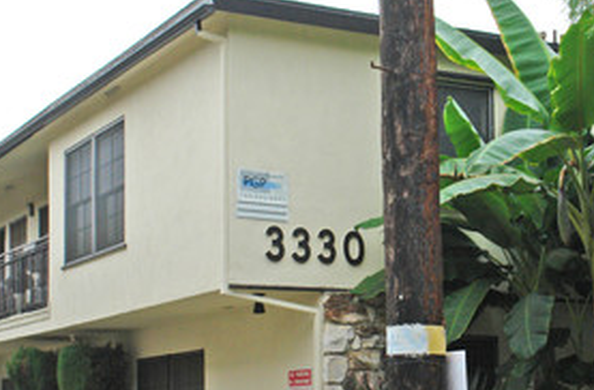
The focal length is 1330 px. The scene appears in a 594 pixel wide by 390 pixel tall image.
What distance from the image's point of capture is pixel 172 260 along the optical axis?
15.1 meters

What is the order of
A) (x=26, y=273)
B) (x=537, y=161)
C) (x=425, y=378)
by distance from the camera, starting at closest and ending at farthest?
(x=425, y=378), (x=537, y=161), (x=26, y=273)

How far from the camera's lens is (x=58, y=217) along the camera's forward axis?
62.1ft

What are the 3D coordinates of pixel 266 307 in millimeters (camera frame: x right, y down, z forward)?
(-339, 1282, 15160)

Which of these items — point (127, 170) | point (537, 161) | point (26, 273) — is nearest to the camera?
point (537, 161)

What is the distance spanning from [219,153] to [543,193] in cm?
342

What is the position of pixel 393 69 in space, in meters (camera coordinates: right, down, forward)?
(0.49, -0.64, 6.74)

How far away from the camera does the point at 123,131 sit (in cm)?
1709

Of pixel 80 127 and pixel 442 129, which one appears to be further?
pixel 80 127

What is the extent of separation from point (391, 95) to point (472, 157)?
6040 millimetres

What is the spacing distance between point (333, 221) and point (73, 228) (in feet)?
17.5

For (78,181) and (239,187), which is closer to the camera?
(239,187)

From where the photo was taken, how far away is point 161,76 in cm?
1588

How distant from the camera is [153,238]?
1572 centimetres

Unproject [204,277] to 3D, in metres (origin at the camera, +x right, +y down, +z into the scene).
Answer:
(-0.97, 0.88, 14.22)

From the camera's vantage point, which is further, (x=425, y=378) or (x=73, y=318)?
(x=73, y=318)

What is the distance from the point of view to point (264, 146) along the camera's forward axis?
14.3m

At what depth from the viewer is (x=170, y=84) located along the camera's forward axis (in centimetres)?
1562

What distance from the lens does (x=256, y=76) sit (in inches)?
566

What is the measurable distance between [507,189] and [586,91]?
1.50 metres

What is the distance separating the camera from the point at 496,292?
1404 cm

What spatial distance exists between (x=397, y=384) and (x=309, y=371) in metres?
7.90

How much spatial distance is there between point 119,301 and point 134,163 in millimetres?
1724
